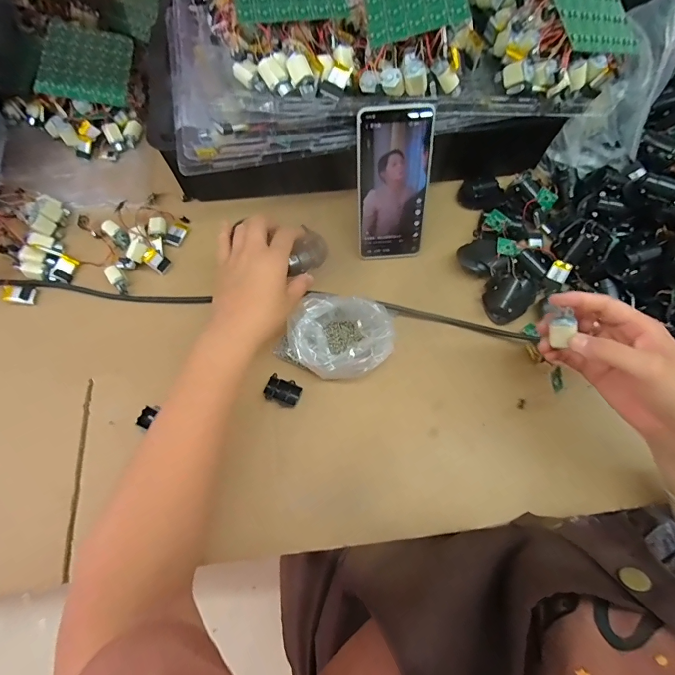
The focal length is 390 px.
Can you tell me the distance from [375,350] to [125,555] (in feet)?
0.899

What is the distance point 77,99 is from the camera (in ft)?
1.726

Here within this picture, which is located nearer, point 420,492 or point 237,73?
point 237,73

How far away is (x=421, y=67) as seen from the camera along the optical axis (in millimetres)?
365

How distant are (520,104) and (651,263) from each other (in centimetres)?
22.6

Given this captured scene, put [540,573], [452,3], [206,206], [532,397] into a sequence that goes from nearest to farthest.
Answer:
[540,573] < [452,3] < [532,397] < [206,206]

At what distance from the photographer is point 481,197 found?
51.2 centimetres

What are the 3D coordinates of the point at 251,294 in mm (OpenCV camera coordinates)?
(-83, -42, 376)

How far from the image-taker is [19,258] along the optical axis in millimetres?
477

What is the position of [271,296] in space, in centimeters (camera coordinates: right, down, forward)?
(-6.3, -3.9, 37.5)

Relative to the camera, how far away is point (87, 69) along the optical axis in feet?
1.765

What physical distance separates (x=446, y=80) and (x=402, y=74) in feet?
0.151

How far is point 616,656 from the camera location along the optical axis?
22.5cm

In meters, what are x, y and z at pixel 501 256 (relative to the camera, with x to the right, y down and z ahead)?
(0.195, -0.096, 0.462)

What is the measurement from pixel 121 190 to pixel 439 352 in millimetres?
491

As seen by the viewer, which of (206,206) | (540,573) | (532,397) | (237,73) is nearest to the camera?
(540,573)

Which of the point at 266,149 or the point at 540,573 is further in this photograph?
the point at 266,149

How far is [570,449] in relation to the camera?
412 mm

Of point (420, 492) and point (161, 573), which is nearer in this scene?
point (161, 573)

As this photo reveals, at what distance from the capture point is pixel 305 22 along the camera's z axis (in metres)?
0.375

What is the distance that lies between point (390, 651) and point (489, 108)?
48.5 centimetres

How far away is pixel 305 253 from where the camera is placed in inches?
17.50

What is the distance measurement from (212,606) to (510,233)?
41.45 inches
